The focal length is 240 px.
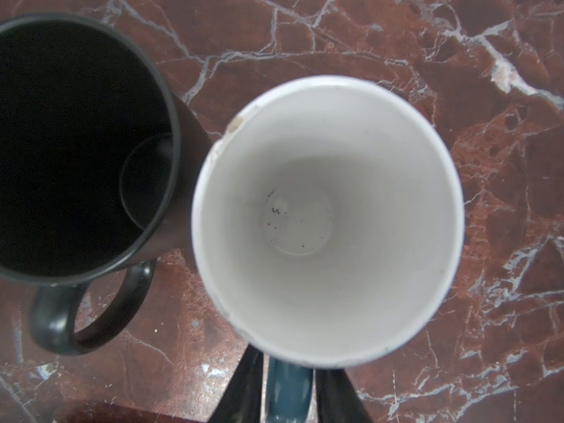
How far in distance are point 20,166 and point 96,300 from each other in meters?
0.106

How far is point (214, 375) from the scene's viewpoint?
0.169 meters

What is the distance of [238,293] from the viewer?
0.256 ft

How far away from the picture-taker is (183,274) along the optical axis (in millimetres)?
171

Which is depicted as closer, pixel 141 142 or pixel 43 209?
pixel 43 209

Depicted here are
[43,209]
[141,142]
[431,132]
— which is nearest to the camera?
[431,132]

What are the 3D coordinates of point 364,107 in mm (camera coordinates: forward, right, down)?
(79, 27, -32)

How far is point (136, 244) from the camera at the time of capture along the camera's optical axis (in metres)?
0.076

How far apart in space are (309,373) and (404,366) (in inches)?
5.16

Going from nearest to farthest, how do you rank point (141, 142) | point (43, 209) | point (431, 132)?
1. point (431, 132)
2. point (43, 209)
3. point (141, 142)

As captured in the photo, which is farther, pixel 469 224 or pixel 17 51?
pixel 469 224

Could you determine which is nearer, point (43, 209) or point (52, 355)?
point (43, 209)

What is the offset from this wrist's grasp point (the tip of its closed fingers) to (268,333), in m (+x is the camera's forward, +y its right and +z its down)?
(-0.021, -0.005, -0.016)

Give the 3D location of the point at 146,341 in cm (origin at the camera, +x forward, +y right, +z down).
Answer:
(16.9, -9.5, 8.6)

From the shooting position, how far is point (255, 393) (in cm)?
7.3

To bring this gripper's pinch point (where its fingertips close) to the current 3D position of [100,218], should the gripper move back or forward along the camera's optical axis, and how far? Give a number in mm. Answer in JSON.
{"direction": "forward", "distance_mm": 47}

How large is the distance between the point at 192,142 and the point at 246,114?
0.027m

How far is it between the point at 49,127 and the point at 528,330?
1.060 feet

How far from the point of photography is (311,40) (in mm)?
179

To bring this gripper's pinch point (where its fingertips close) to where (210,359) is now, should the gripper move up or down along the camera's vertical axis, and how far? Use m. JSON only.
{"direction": "down", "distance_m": 0.048}

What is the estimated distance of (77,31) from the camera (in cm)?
8.1

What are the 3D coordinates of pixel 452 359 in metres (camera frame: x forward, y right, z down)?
(0.176, 0.129, 0.104)

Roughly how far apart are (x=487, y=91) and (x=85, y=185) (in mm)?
284

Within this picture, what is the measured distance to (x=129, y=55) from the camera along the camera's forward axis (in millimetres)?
82

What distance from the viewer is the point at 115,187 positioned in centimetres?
16.3

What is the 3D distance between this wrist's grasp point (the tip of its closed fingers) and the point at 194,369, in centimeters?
11.2
